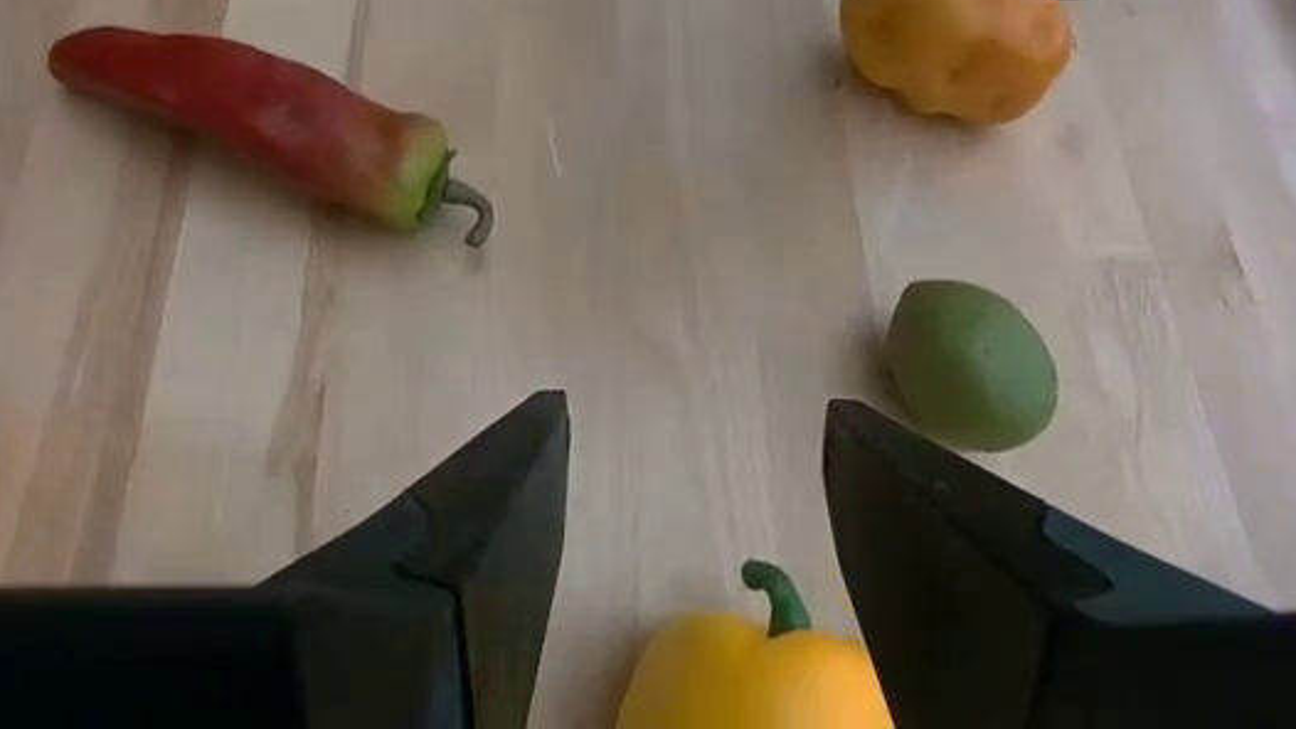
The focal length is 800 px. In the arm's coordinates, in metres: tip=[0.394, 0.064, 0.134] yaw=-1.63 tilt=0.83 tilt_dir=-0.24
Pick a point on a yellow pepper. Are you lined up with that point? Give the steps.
Yellow pepper: pixel (733, 676)
Going straight down, the gripper lands at: (579, 562)
Error right in the picture ~ 0.027 m
Error up in the picture ~ -0.030 m
Picture right, in the arm's axes = (cos(yaw), sin(yaw)) = (cos(-1.63), sin(-1.63)) = (-0.059, -0.998)
Picture up, in the arm's axes = (-sin(yaw), cos(yaw)) = (0.998, -0.059)
Move = error right * picture right + error up * picture up = 0.027 * (-0.059, -0.998) + (-0.030) * (0.998, -0.059) = (-0.032, -0.025) m
Goal = tip + move = (0.394, 0.064) + (-0.032, -0.025) = (0.362, 0.039) m
Length of the move = sqrt((-0.032)**2 + (-0.025)**2) = 0.041 m
Lined up (within 0.02 m)? 0.041 >= 0.02, so no
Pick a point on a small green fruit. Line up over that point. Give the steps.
Small green fruit: pixel (967, 360)
Going straight down, the gripper lands at: (579, 562)
Error right in the picture ~ 0.116 m
Error up in the picture ~ 0.059 m
Picture right, in the arm's axes = (cos(yaw), sin(yaw)) = (cos(-1.63), sin(-1.63)) = (-0.059, -0.998)
Picture up, in the arm's axes = (-sin(yaw), cos(yaw)) = (0.998, -0.059)
Move = error right * picture right + error up * picture up = 0.116 * (-0.059, -0.998) + 0.059 * (0.998, -0.059) = (0.052, -0.119) m
Goal = tip + move = (0.394, 0.064) + (0.052, -0.119) = (0.446, -0.055) m
Length of the move = sqrt(0.052**2 + (-0.119)**2) = 0.130 m
Lined up before moving (within 0.02 m)? 0.130 >= 0.02, so no
